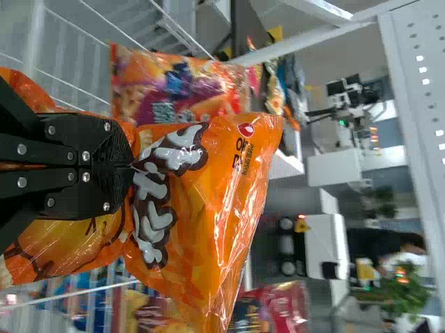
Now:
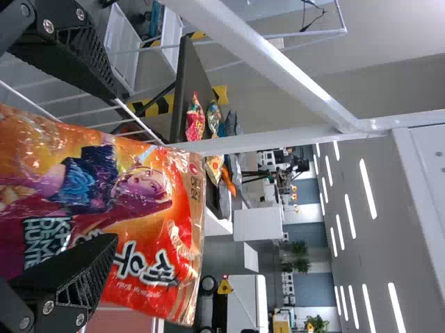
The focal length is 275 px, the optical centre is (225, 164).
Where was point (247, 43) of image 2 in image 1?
out of view
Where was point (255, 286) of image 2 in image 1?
[332, 223]
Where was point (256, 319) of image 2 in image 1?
[336, 253]
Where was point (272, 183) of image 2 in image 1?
[347, 127]
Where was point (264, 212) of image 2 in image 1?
[339, 156]
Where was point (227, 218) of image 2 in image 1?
[295, 154]
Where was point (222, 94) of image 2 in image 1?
[278, 36]
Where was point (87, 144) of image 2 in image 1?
[172, 60]
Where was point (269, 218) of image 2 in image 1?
[345, 161]
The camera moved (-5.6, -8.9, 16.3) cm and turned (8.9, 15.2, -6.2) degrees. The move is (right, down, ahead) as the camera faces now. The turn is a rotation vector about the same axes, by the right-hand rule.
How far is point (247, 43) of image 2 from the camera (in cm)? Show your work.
Match in image 1: out of view, so can't triangulate
Depth by eye ≈ 17.3 cm
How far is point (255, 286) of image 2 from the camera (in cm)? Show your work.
Match in image 1: (332, 223)
Lens distortion: small
Corrected for the turn = (332, 223) rotated by (-8.9, -15.2, 6.2) degrees = (248, 272)
Disparity in y = 272 − 286 = -14 px
Pixels from centre = 272 − 164 = 108 px
Depth = (focal length × move down − pixels from centre × move ahead) / disparity = (275 × (-8.9) − 108 × 16.3) / (-14) = (-2447.5 − 1760.4) / (-14) = -4207.9 / (-14) = 300.6 cm
